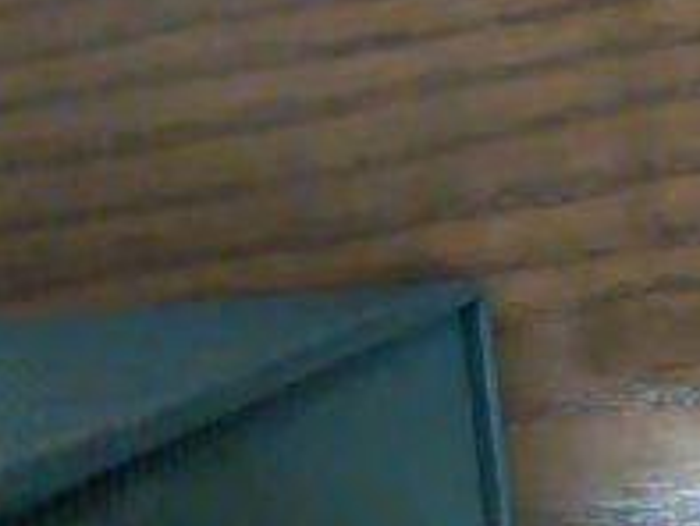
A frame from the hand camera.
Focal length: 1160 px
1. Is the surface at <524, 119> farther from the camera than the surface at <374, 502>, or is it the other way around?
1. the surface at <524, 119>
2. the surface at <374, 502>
1
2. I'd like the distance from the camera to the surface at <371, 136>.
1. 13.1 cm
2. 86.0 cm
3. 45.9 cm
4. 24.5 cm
1
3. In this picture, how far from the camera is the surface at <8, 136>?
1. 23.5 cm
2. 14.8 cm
2
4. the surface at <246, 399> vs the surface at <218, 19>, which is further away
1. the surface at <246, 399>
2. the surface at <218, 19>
2
